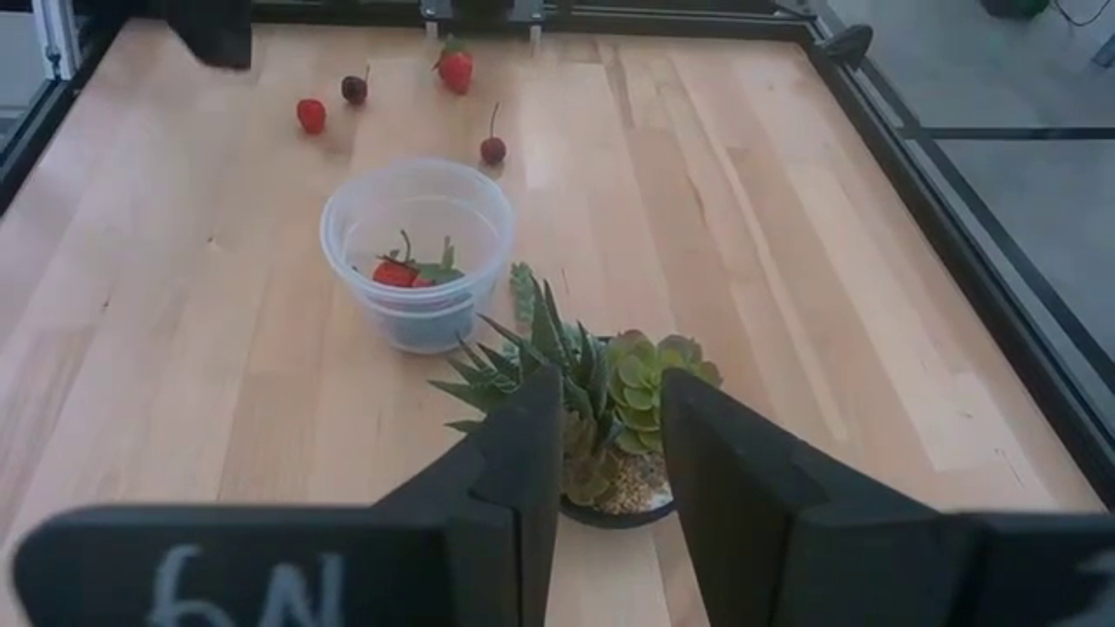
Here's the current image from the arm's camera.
> width of the tub? Answer in a sentence.
The true width of the tub is 10.7 centimetres.
